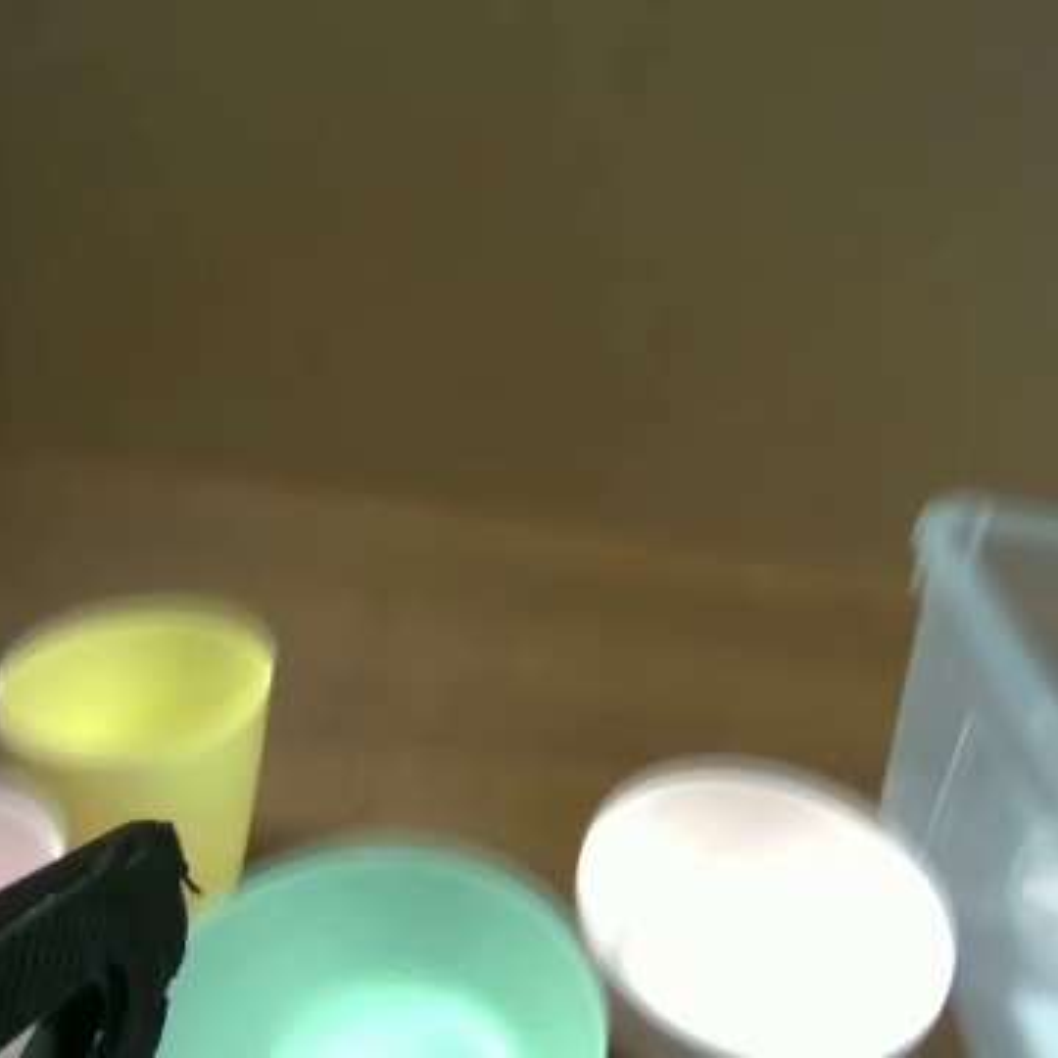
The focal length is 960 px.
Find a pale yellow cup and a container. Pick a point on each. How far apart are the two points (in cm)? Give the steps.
Pale yellow cup: at (127, 715), depth ≈ 32.3 cm
Container: at (768, 927), depth ≈ 30.2 cm
Gap in the image plane ≈ 22.4 cm
Depth gap = 32.3 − 30.2 = 2.1 cm
Total distance = √(gap in the image plane² + depth gap²) = √(22.4² + 2.1²) = 22.5 cm
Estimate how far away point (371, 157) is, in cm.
54.6
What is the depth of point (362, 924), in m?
0.289
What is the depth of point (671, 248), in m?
0.564
